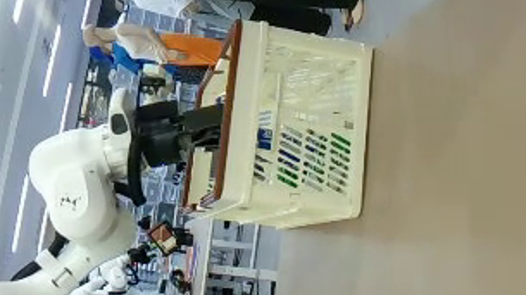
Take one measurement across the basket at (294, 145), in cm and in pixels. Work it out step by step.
Real size: about 19.9 cm
Edge pixels: (225, 118), (364, 139)
Apparent size = sqrt((364 - 225)^2 + (139 - 118)^2) = 141 px
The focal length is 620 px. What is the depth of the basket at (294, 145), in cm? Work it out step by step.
Depth = focal length * real size / apparent size = 620 * 19.9 / 141 = 87.5 cm
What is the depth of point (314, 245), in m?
0.996
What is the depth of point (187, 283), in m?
3.698
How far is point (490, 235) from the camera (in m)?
0.520
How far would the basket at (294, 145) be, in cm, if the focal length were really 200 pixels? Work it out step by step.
Depth = focal length * real size / apparent size = 200 * 19.9 / 141 = 28.2 cm
